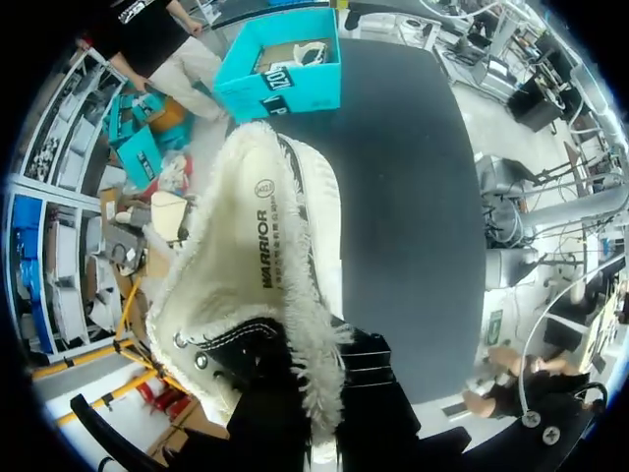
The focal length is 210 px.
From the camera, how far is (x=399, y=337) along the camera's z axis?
419 mm

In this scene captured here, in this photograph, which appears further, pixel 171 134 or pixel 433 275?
pixel 171 134

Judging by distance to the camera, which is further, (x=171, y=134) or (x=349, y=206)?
(x=171, y=134)

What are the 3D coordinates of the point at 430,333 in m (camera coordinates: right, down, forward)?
(0.271, 0.224, 0.417)

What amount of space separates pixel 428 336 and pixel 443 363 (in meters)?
0.113

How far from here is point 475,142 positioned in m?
1.158

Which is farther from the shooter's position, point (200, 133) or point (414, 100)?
point (200, 133)

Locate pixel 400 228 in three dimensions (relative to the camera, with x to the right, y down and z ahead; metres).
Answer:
(0.179, -0.028, 0.435)

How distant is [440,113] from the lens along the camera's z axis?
0.452 meters

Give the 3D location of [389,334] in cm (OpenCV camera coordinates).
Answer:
(16.0, 21.2, 42.0)

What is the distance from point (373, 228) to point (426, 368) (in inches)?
15.26

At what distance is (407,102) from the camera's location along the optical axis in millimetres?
456

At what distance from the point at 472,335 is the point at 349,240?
0.442 metres

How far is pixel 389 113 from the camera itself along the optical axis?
45.4 centimetres

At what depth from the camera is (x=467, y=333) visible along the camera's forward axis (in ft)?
1.355

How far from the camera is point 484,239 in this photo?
16.83 inches

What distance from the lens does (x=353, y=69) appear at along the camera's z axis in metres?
0.469

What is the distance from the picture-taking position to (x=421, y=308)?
422 millimetres

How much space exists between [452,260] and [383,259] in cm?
18.3

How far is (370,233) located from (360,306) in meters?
0.158

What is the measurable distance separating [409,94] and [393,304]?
582mm
